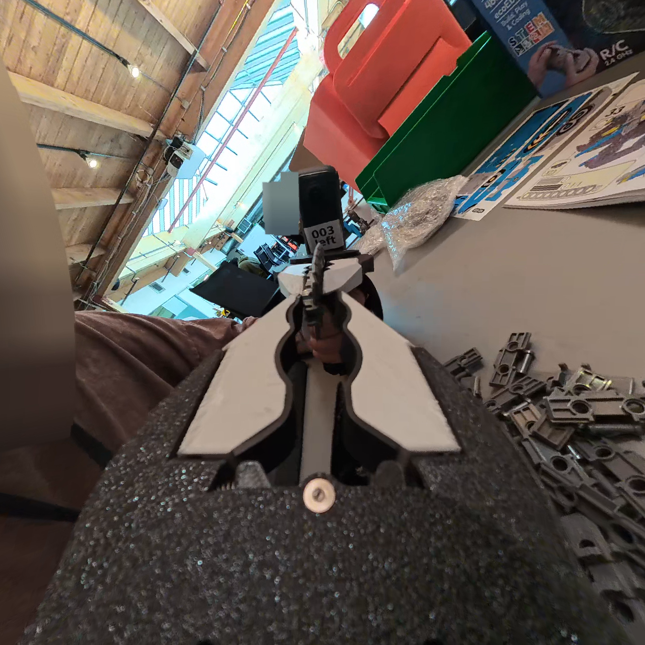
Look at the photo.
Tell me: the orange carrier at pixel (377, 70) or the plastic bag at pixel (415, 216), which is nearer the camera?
The plastic bag, I think.
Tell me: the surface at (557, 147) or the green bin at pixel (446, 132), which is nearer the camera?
The surface at (557, 147), I think.
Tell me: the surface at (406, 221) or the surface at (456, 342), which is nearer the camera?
The surface at (456, 342), I think.
